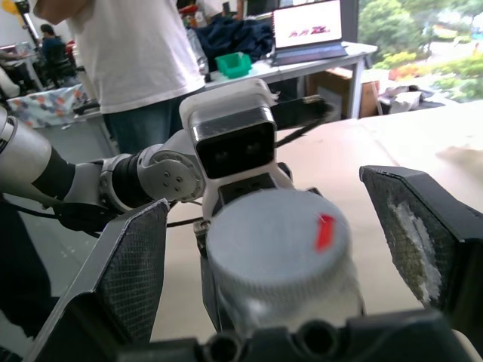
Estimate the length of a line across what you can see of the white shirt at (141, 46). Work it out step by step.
True size ≈ 34.6 cm
Endpoints: (84, 66), (185, 31)
Size in the image = sqrt((185 - 84)^2 + (66 - 31)^2) = 107 px
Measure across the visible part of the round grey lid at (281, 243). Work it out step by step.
True size ≈ 4.5 cm
Endpoints: (207, 243), (349, 243)
Size in the image = 349 - 207 = 142 px
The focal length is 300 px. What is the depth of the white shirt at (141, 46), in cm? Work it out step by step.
Distance from the camera = focal length * true size / size in the image = 300 * 34.6 / 107 = 97.0 cm
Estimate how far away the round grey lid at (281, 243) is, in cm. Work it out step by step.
Distance from the camera = focal length * true size / size in the image = 300 * 4.5 / 142 = 9.5 cm
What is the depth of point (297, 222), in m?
0.095
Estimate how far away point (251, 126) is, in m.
0.143
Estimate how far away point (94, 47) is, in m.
0.927
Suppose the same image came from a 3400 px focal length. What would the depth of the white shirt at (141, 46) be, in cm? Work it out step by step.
Distance from the camera = focal length * true size / size in the image = 3400 * 34.6 / 107 = 1099.4 cm
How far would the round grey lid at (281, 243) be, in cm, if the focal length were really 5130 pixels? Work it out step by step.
Distance from the camera = focal length * true size / size in the image = 5130 * 4.5 / 142 = 162.6 cm
